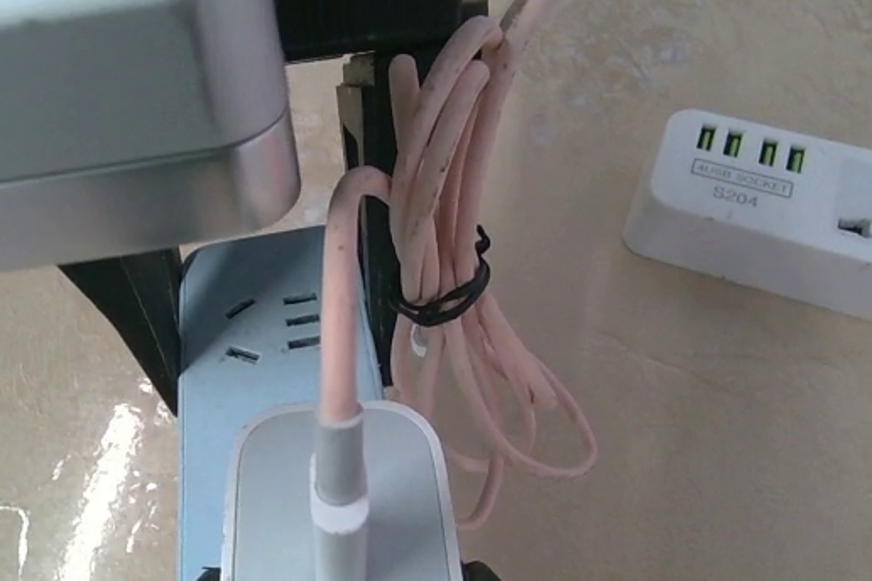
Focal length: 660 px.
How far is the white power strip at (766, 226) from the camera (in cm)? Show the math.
Real span: about 5.7 cm
Opposite edges: (751, 286), (792, 133)
Apparent span = sqrt((792 - 751)^2 + (286 - 133)^2) = 158 px
Distance from the camera = focal length * real span / apparent span = 660 * 5.7 / 158 = 23.8 cm
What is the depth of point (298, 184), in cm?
6.2
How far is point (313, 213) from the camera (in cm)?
28.0
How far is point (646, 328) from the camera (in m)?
0.25
